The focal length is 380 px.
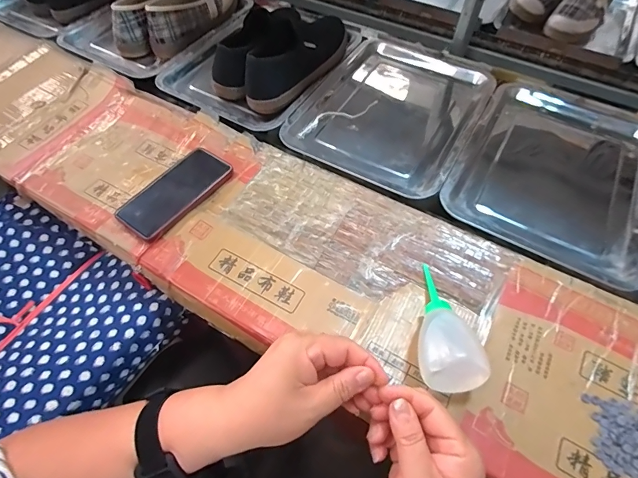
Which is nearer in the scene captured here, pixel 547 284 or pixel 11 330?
pixel 547 284

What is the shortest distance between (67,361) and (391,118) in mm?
615

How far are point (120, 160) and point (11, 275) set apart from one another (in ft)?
0.806

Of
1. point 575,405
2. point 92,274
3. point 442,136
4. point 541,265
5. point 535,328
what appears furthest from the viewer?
point 442,136

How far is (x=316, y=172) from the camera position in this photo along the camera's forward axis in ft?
1.895

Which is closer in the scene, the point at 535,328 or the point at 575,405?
the point at 575,405

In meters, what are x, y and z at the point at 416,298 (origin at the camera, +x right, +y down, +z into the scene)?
(0.116, 0.072, 0.461)

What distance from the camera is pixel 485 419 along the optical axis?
0.392 m

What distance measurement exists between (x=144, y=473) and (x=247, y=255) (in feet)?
0.856

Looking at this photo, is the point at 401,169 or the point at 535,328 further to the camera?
the point at 401,169

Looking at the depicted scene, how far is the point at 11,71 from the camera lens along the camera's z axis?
0.727m

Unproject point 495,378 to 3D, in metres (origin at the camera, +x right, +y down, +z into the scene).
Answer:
(0.188, 0.150, 0.414)

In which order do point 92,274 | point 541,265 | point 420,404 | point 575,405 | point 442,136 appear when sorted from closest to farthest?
point 420,404
point 575,405
point 541,265
point 92,274
point 442,136

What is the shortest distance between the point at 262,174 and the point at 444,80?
16.15 inches

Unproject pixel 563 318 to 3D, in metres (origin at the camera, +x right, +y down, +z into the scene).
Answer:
(0.284, 0.093, 0.452)

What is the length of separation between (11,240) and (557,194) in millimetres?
853

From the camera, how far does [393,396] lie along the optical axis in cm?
29.8

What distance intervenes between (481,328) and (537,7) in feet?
2.559

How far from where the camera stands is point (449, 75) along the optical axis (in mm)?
733

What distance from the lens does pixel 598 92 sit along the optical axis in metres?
0.767

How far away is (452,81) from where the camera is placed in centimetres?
72.2

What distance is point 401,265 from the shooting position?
0.490 meters

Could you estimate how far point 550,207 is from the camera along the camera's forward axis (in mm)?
559
